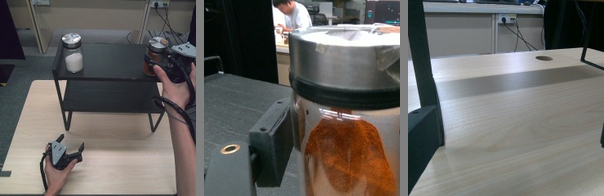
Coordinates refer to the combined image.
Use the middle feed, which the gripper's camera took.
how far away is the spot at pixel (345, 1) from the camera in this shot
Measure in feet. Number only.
14.2
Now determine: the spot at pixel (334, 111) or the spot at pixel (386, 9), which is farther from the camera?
spot at pixel (386, 9)
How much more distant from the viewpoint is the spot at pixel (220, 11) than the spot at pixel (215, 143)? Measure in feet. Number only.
3.8
